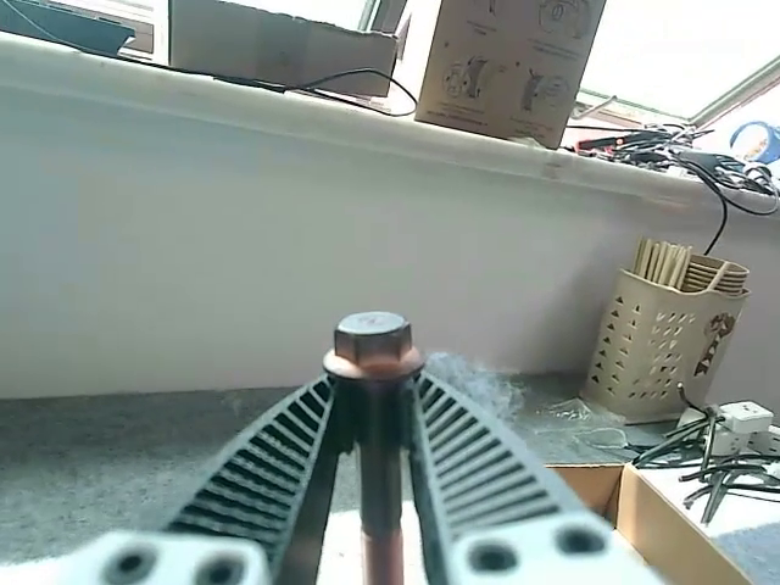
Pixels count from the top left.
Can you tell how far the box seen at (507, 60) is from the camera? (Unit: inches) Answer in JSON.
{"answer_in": 22.0}
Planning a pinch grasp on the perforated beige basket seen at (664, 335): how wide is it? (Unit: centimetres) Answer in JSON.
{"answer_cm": 14.5}
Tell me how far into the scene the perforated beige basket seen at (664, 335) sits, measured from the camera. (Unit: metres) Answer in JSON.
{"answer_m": 0.591}
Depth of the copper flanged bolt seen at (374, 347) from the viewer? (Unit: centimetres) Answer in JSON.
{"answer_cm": 11.9}
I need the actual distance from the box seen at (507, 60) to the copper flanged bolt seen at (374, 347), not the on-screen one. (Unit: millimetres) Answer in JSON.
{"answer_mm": 520}
